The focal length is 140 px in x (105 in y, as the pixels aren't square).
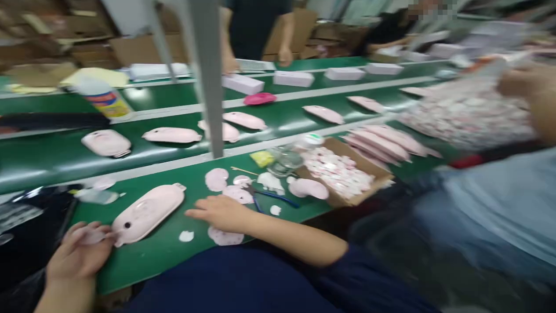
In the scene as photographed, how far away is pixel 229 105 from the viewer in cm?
63.6

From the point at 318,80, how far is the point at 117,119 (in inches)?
58.68

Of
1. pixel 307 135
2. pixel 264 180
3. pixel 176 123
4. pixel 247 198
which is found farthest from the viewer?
pixel 176 123

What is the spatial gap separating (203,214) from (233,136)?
0.36 metres

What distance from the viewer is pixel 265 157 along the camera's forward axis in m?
0.46

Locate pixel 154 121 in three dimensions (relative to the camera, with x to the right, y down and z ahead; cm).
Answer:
(-57.2, -22.7, 51.4)

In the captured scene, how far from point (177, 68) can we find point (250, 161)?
642mm

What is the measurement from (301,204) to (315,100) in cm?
89.7

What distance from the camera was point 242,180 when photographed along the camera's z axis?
405 millimetres

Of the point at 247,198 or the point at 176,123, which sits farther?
the point at 176,123

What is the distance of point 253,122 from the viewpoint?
588 mm

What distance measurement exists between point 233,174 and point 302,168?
206 millimetres

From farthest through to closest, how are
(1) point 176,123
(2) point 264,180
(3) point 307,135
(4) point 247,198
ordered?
(1) point 176,123
(2) point 264,180
(4) point 247,198
(3) point 307,135

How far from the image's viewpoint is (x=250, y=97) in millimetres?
711

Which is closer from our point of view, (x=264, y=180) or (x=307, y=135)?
(x=307, y=135)

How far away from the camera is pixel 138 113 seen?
0.43 meters

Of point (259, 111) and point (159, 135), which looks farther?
point (259, 111)

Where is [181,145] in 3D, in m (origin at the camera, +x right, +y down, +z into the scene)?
(-0.344, -0.055, 0.426)

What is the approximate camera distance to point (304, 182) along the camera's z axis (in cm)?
44.4

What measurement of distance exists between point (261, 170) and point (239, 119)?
303 mm

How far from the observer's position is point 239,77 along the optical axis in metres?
0.73

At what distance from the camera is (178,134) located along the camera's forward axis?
41.6 centimetres

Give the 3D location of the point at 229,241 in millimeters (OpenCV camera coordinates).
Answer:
(-110, 261, 297)
